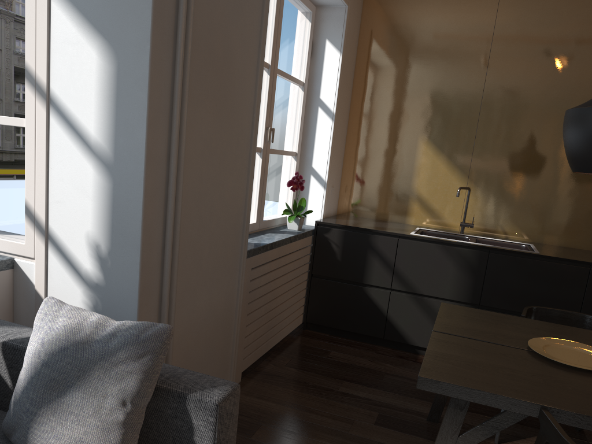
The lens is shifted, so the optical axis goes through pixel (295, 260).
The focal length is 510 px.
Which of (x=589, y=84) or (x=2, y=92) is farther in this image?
(x=2, y=92)

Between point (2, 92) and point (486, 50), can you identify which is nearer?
point (486, 50)

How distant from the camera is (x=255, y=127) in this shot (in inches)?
105

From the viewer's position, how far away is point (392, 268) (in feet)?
12.4

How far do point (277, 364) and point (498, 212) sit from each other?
2.19 m

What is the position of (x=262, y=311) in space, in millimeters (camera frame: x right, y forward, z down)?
(-210, 3225, 325)

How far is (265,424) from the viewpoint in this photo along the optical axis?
262 cm

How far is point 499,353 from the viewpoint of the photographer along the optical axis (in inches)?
80.0

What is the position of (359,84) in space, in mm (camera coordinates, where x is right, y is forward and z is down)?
(538, 4346, -1499)

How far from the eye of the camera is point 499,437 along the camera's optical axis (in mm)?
2674

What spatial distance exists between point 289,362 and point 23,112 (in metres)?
53.5

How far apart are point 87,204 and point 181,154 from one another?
41 centimetres

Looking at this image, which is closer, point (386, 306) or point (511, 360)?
point (511, 360)

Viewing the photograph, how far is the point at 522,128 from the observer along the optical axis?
3.98 m

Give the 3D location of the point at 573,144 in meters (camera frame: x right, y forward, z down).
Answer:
(1.03, 1.90, -0.43)

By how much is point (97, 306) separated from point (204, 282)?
1.79 feet

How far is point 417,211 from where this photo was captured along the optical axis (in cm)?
434

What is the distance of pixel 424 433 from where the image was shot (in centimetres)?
271

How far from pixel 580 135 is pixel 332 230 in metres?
2.19

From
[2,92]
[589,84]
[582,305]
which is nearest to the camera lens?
[582,305]

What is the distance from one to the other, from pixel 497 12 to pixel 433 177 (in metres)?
1.32

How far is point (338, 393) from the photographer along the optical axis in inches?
120

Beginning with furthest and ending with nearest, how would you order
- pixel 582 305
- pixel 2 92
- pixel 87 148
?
pixel 2 92, pixel 582 305, pixel 87 148
